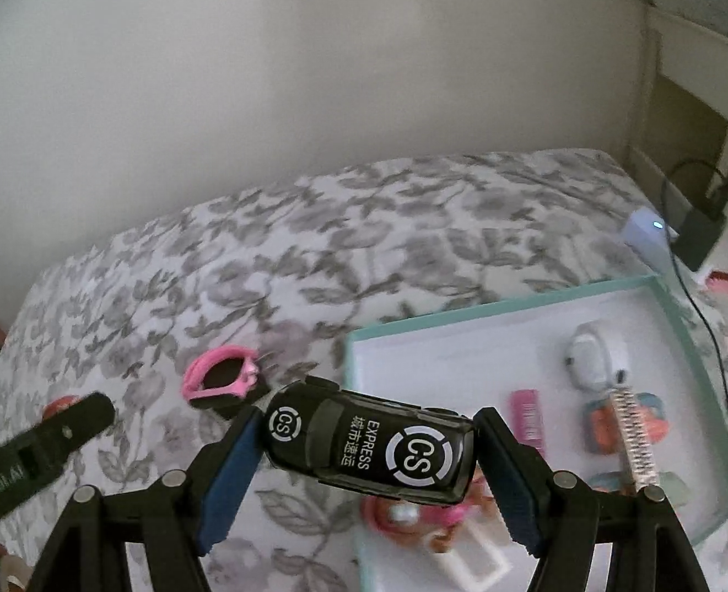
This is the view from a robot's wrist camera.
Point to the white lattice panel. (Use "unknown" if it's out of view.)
unknown
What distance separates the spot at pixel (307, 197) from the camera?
around 45.0 centimetres
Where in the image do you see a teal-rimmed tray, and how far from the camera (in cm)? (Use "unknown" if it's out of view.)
(354, 367), 25.4 centimetres
